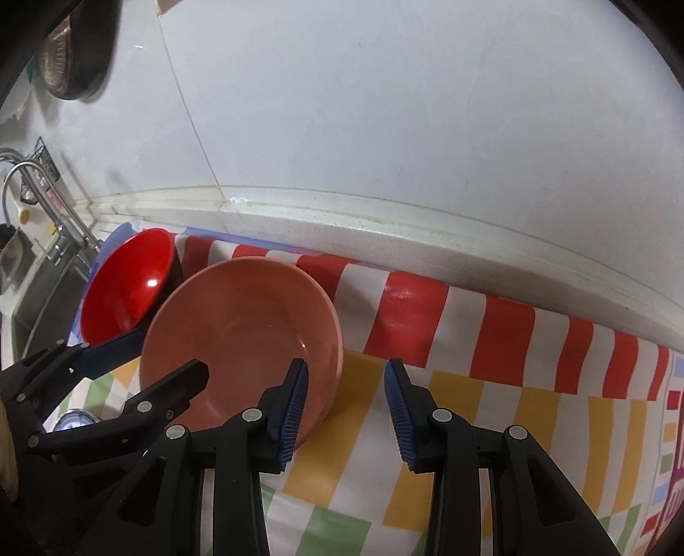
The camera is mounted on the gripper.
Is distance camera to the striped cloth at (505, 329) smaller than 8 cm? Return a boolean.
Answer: false
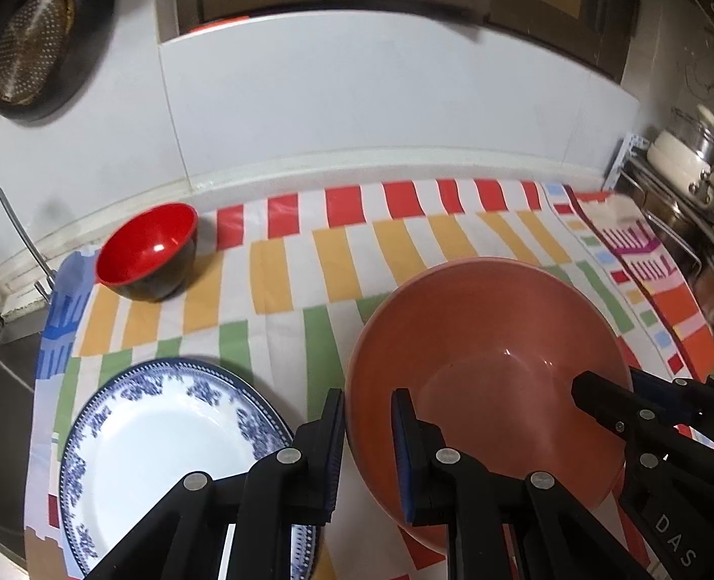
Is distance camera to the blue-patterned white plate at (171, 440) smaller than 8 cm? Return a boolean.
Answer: false
